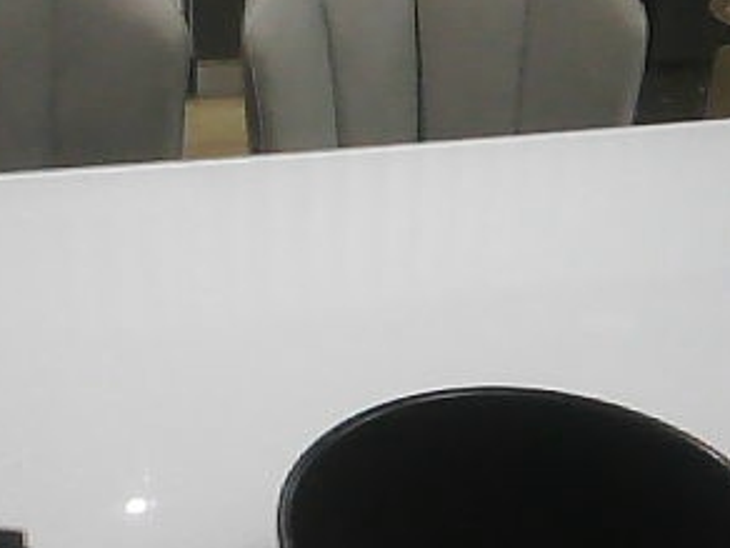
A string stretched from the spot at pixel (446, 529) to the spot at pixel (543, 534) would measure 3.9 cm.
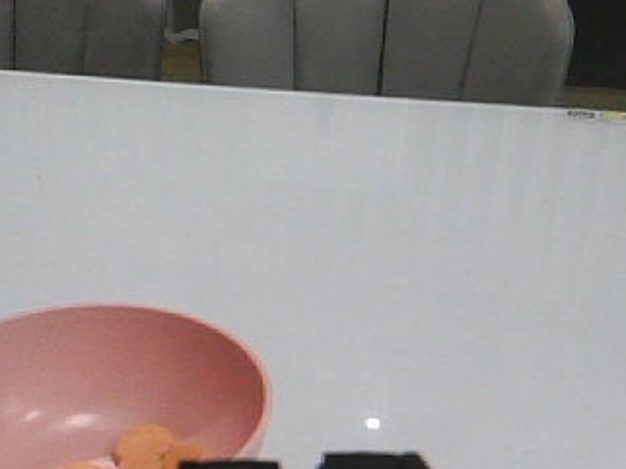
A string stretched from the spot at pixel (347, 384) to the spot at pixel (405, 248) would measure 16.6 cm.
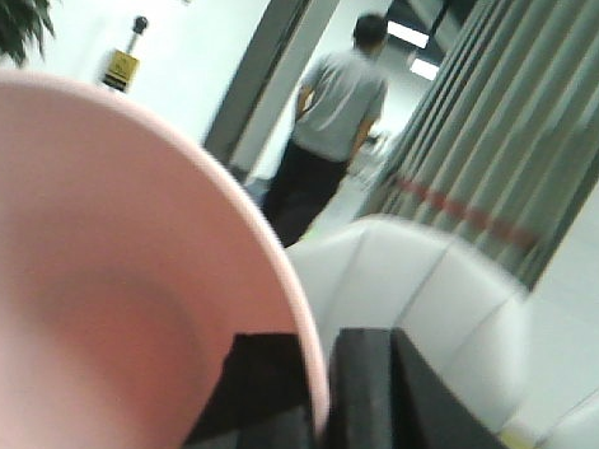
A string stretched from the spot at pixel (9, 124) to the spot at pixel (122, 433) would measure 8.8 cm.
